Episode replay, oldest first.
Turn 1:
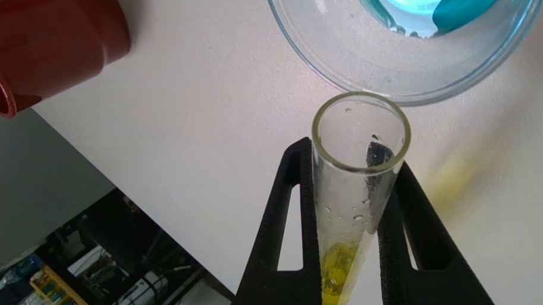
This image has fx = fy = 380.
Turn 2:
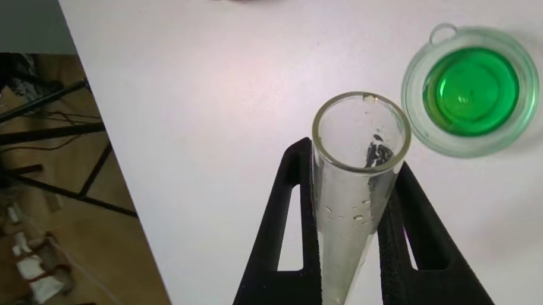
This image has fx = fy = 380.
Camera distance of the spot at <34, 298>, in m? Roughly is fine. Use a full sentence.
The spot at <34, 298> sits 2.31 m from the camera.
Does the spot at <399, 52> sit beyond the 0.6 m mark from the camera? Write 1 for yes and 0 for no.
0
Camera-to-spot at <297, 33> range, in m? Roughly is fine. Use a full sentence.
The camera is separated from the spot at <297, 33> by 0.36 m.
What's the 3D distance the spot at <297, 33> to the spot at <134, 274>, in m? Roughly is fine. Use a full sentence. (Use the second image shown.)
The distance from the spot at <297, 33> to the spot at <134, 274> is 1.78 m.
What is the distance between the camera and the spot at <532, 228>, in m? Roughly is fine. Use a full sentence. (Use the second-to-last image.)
The spot at <532, 228> lies at roughly 0.16 m from the camera.
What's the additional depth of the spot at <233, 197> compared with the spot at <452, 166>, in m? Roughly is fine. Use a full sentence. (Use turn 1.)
The offset in depth of the spot at <233, 197> relative to the spot at <452, 166> is 0.16 m.
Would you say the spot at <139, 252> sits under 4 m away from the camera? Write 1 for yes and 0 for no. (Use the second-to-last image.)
1
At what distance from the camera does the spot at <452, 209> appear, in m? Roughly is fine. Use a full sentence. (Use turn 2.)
From the look of it, the spot at <452, 209> is 0.31 m from the camera.
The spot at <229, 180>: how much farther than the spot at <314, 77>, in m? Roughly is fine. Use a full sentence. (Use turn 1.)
The spot at <229, 180> is farther from the camera than the spot at <314, 77> by 0.12 m.
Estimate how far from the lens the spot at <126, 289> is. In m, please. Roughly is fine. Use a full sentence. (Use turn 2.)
The distance from the camera to the spot at <126, 289> is 1.91 m.
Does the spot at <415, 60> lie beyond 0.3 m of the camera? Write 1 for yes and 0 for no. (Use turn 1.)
0
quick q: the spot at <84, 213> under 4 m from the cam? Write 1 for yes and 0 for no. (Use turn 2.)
1
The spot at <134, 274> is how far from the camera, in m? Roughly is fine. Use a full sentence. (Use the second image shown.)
The distance from the camera to the spot at <134, 274> is 1.86 m.
